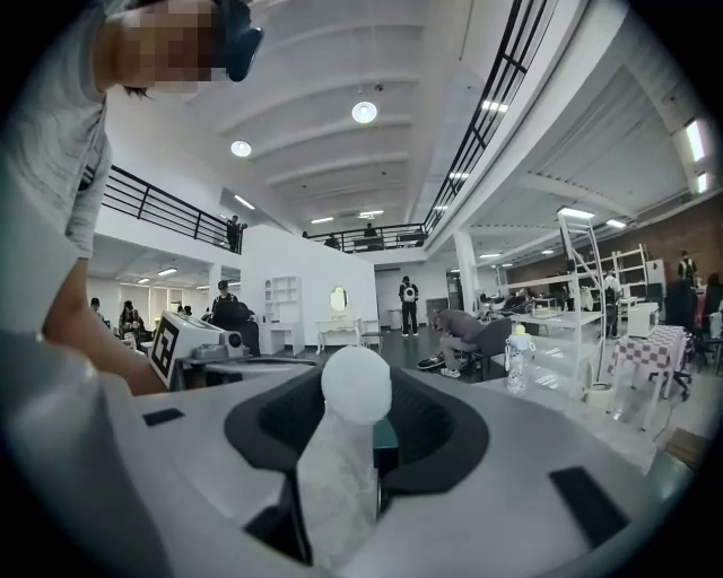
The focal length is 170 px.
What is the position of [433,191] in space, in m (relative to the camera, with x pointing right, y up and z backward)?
(3.315, 4.198, -6.751)

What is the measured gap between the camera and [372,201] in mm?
7716

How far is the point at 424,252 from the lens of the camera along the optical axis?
545.2cm

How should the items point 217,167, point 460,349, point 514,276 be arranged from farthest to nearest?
point 514,276 > point 217,167 > point 460,349

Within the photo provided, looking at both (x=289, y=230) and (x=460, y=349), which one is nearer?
(x=460, y=349)

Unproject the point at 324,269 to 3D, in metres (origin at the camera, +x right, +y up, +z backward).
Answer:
(-0.886, 0.388, -4.263)

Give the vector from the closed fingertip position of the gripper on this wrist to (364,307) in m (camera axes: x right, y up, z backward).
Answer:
(0.121, -0.509, -3.965)

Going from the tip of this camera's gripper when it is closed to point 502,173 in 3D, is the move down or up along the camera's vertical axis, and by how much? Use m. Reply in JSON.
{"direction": "up", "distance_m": 1.364}

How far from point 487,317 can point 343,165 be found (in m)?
6.410

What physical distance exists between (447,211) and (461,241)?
675mm

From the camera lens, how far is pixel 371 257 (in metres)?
5.652

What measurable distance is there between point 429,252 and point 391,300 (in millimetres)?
2349

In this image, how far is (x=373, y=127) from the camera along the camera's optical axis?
4.078 meters

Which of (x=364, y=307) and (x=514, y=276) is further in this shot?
(x=514, y=276)

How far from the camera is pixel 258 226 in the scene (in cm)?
467.0

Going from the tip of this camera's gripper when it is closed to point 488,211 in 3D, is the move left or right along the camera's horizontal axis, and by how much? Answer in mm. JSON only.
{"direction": "right", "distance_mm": 2552}

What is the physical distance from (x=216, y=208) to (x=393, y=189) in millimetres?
6799

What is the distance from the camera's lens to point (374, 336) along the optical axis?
12.735 ft

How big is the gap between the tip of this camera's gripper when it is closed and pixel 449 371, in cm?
265.3

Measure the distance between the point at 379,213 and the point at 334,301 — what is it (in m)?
6.218

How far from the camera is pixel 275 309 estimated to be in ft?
13.713

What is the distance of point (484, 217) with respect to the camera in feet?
9.844

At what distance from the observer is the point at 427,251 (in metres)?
5.222

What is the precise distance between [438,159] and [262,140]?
19.582 feet

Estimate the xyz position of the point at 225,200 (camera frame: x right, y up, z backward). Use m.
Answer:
(-5.286, 3.318, -5.267)

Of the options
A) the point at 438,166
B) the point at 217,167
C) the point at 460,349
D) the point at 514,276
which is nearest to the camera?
the point at 460,349

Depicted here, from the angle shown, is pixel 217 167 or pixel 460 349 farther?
pixel 217 167
